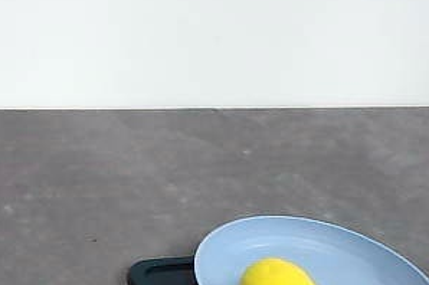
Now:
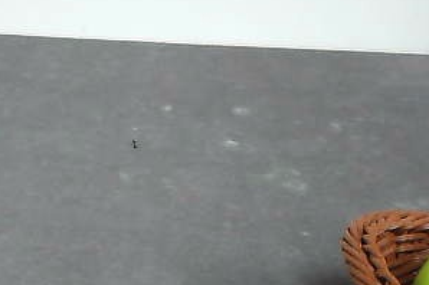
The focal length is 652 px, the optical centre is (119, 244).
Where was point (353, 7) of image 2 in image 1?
[22, 72]
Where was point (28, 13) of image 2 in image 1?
out of view
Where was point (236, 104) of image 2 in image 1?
out of view
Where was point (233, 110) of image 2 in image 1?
out of view
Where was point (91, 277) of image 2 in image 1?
out of view
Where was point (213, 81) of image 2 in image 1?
out of view
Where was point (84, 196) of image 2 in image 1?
out of view
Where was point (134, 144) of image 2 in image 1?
out of view
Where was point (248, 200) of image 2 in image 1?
out of view
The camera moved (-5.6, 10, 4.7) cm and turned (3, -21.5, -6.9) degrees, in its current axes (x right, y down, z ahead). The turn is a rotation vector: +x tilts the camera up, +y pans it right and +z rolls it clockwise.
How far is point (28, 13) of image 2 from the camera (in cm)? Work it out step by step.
In image 1: out of view, so can't triangulate
Depth: about 72.0 cm
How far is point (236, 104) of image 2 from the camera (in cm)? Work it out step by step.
In image 1: out of view, so can't triangulate
Depth: about 59.1 cm
